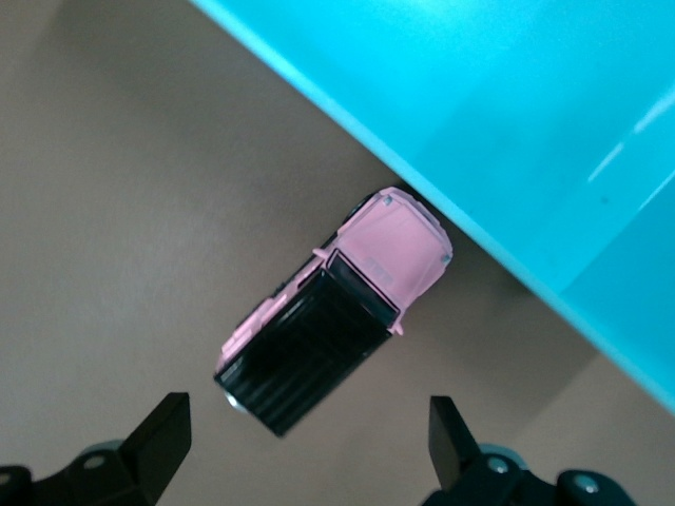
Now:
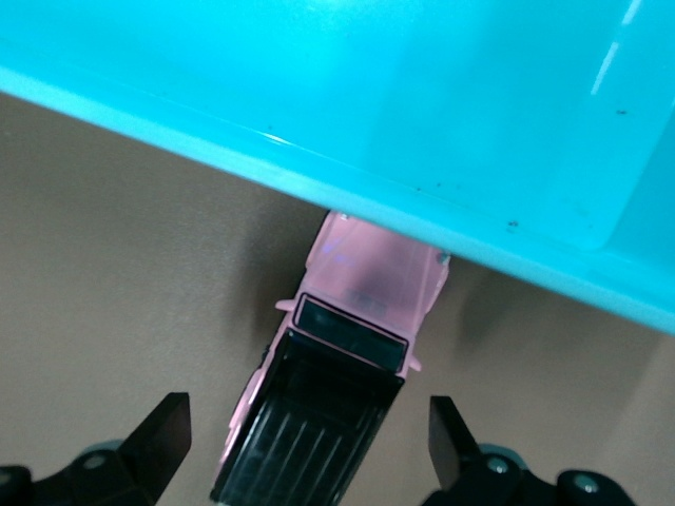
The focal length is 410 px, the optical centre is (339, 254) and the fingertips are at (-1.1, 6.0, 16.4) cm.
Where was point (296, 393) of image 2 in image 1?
[310, 317]
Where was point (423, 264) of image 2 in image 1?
[430, 258]
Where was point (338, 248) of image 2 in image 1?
[373, 224]
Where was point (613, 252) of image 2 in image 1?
[570, 295]
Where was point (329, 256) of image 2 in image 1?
[364, 228]
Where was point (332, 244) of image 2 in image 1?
[370, 219]
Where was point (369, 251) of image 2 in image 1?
[396, 235]
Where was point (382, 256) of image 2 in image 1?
[404, 242]
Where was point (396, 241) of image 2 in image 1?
[419, 234]
